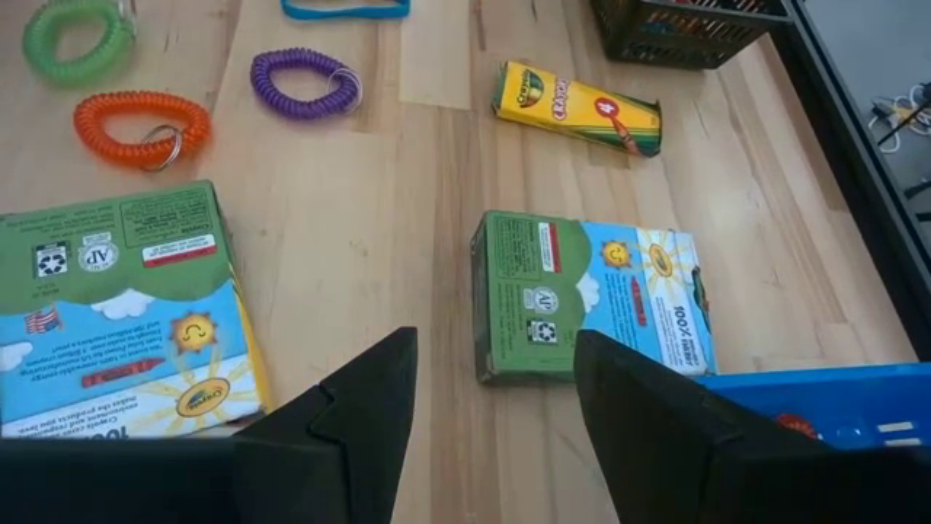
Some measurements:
So if I just push forward from here, do I pass within 0.027 metres of the small yellow crayon pack? True or false?
False.

I need the distance from the fingertips to the springy orange coil. (Unit: m) Roughly is fine.
0.20 metres.

How far forward of the tool tip is the small yellow crayon pack, along the tool axis in m? Roughly is fine.
0.19 metres.

